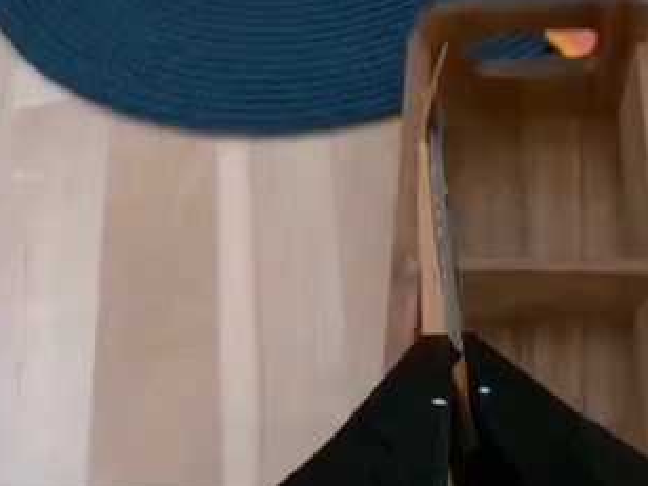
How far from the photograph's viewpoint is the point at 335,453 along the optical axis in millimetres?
65

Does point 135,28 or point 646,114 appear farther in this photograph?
point 135,28

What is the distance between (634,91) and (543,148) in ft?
0.14

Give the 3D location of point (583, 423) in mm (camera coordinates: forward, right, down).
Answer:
(70, 27, 19)

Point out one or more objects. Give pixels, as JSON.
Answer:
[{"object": "sachet", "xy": [434, 196]}]

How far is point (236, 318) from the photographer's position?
24.9 centimetres

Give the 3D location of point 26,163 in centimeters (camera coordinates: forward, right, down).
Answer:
(30.1, -12.5, -3.4)

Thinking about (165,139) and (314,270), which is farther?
(165,139)

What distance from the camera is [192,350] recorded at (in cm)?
24.8

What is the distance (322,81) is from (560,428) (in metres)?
0.23

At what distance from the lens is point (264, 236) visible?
0.26 m

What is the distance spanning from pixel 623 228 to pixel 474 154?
5.8cm

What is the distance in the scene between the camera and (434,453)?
0.06 metres

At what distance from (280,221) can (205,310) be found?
0.04 m

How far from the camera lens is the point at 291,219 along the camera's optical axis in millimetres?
260

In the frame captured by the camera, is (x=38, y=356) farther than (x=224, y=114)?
No

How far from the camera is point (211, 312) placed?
25.2 cm

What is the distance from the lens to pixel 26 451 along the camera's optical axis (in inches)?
9.70
